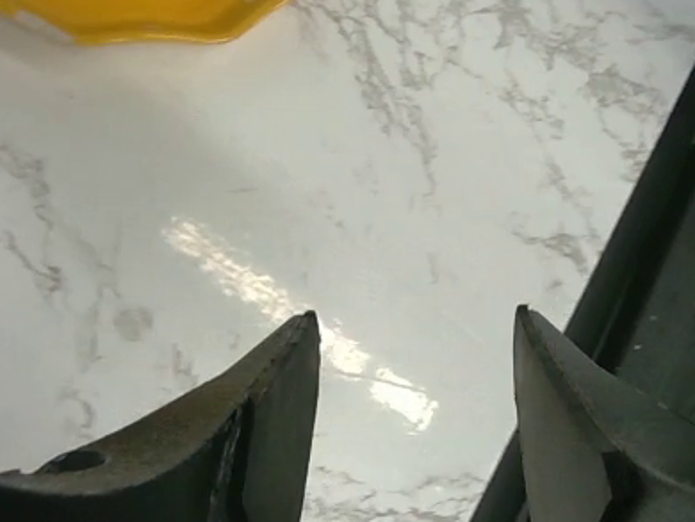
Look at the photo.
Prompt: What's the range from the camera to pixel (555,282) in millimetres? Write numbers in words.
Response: Three hundred forty-four millimetres.

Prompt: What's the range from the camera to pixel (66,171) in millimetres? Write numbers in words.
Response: Two hundred fifty-five millimetres.

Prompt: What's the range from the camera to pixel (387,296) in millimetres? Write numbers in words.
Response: Three hundred three millimetres.

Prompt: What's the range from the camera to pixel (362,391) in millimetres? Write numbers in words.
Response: Two hundred ninety-four millimetres.

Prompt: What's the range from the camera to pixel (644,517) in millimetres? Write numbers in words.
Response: Sixty-one millimetres.

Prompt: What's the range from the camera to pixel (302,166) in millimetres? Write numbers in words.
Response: Two hundred ninety-two millimetres.

